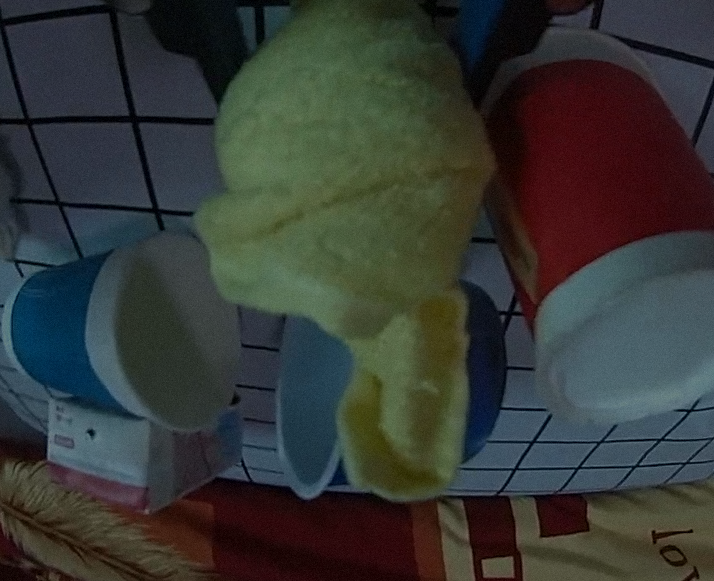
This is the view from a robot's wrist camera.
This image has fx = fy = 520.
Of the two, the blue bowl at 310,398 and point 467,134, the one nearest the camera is point 467,134.
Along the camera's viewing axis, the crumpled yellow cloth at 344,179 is 8.2 cm out.
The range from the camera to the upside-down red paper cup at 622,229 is 7.9 cm.
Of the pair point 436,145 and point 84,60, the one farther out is point 84,60.
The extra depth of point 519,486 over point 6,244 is 16.9 cm.
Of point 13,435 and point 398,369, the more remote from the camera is point 13,435.
